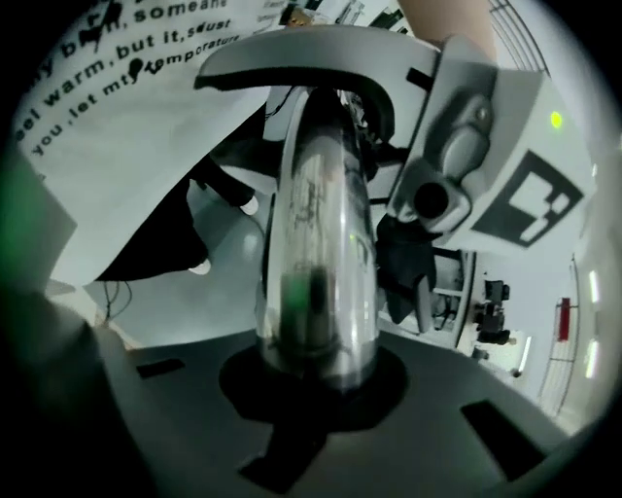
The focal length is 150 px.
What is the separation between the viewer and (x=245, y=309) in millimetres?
844

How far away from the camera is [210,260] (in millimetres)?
783

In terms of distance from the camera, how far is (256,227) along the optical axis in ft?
3.022

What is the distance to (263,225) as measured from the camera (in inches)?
37.38

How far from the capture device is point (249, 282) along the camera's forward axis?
0.856m

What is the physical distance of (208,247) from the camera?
2.572 ft
